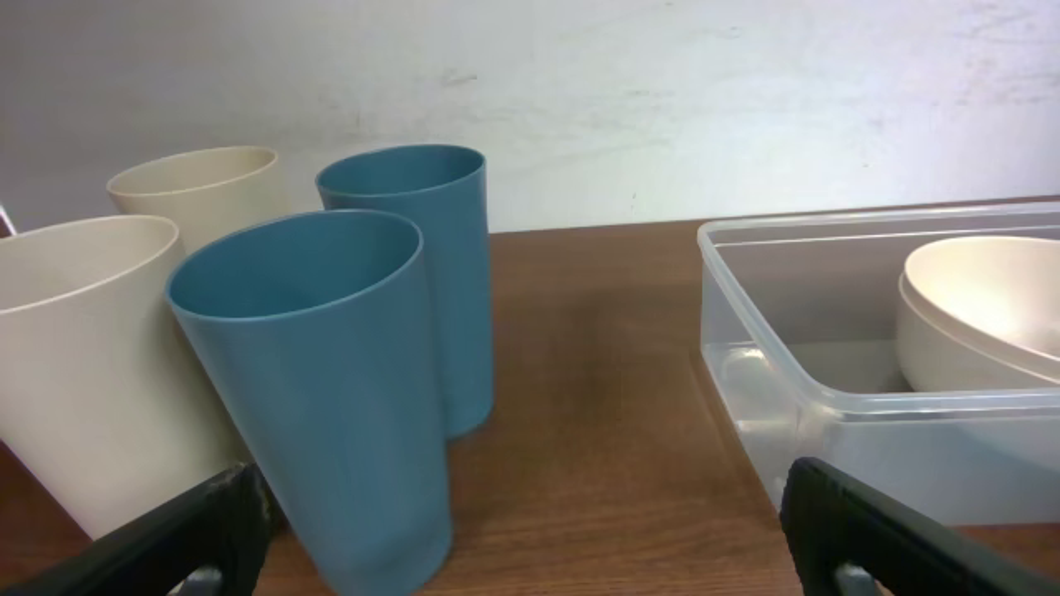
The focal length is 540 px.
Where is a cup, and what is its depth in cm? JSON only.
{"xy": [325, 323], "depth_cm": 17.1}
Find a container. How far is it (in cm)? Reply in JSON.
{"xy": [954, 449], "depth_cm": 23.1}
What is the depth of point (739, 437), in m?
0.33
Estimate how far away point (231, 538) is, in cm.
8.3
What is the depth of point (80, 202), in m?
0.62
